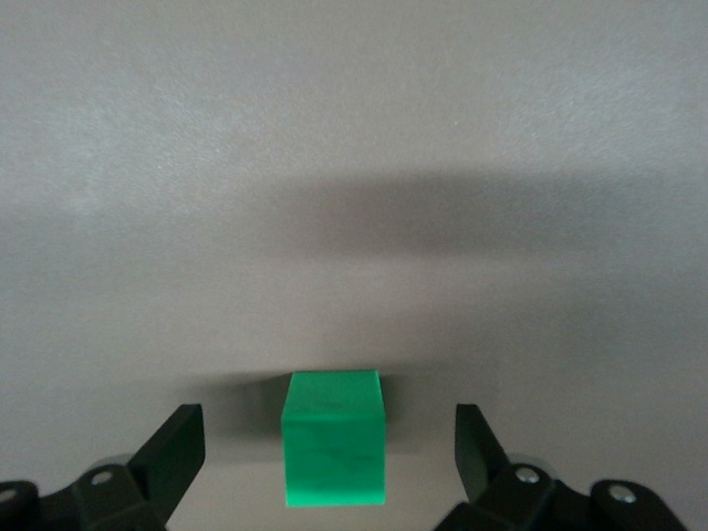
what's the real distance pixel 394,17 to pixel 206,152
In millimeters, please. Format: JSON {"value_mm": 81}
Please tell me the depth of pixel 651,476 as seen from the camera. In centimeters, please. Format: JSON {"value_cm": 18.0}
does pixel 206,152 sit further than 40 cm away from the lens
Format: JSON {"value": false}
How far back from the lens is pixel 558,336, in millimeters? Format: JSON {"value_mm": 168}
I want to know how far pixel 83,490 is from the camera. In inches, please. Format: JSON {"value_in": 3.9}
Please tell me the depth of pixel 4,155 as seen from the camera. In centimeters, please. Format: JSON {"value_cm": 15.3}
